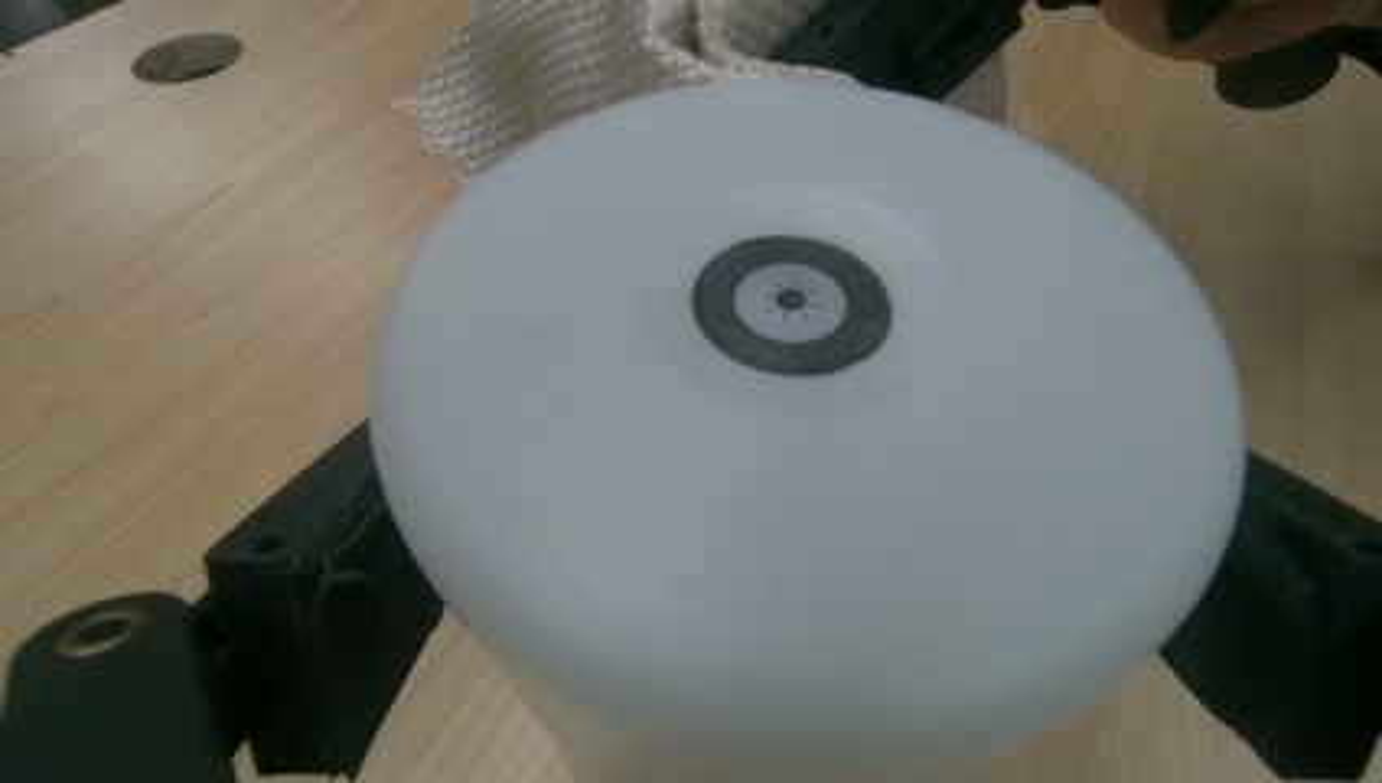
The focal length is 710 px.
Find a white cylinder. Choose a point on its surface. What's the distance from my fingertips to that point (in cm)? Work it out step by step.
Where the fingertips would meet: at (751, 439), depth: about 11.4 cm
White cylinder: at (806, 425), depth: about 5.6 cm
Ahead = object depth - fingertip depth = 5.6 - 11.4 = -5.8 cm
Right of the fingertips: about -0.1 cm
Down from the fingertips: about -0.5 cm
Total distance = sqrt(ahead^2 + right^2 + down^2) = sqrt((-5.8)^2 + (-0.1)^2 + (-0.5)^2) = 5.8 cm
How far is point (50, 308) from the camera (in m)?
0.239
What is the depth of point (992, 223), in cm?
7.1
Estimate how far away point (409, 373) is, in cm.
6.0
